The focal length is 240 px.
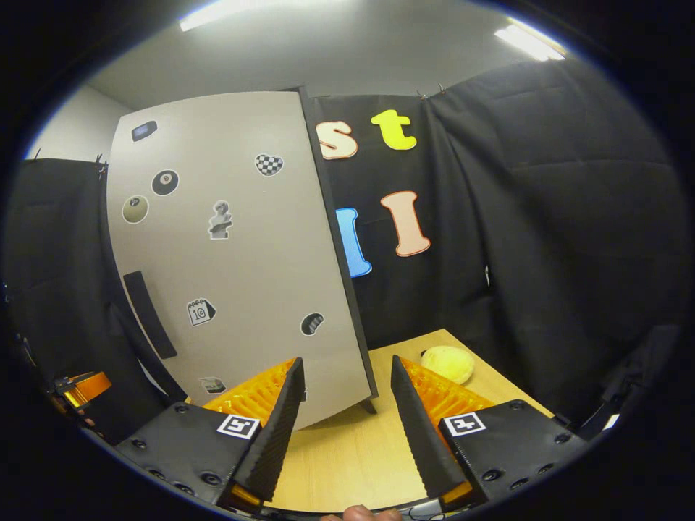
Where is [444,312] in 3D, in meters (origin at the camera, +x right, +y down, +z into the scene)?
(0.409, 0.247, 0.885)

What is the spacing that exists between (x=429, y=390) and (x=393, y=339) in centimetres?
82.2

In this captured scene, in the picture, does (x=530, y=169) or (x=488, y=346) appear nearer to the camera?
(x=530, y=169)

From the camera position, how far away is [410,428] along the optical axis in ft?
0.246

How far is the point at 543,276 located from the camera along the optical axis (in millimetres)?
664

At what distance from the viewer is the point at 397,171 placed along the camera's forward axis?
2.547 ft

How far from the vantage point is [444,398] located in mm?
80

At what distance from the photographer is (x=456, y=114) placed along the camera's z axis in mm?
757

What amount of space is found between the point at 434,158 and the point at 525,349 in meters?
0.961

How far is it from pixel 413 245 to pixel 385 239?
0.365ft

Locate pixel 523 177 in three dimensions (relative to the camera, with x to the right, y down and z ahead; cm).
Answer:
(68.2, -37.1, 65.1)

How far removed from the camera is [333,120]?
70.4 centimetres

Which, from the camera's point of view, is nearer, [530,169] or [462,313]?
[530,169]

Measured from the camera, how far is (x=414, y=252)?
82.4cm

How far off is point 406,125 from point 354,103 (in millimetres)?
230

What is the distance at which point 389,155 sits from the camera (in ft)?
2.502

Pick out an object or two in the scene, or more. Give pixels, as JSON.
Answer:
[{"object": "yellow ball", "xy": [448, 363]}]
